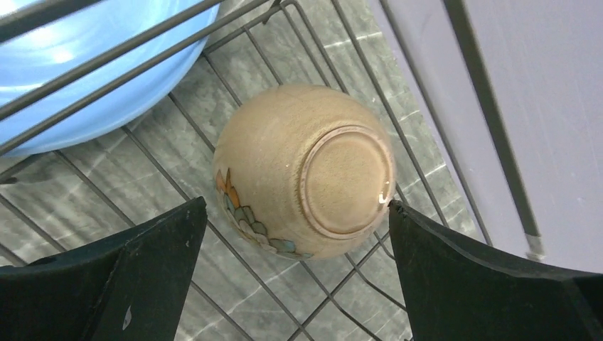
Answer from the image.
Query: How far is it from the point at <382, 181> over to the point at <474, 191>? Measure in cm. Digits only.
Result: 22.1
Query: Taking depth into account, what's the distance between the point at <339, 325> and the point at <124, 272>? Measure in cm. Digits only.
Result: 23.1
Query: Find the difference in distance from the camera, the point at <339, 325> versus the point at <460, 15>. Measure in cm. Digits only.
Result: 12.0
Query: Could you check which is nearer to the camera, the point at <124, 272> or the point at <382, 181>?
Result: point at <124, 272>
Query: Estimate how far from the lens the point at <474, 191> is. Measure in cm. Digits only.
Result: 33.1
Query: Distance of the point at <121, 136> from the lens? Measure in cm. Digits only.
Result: 18.0
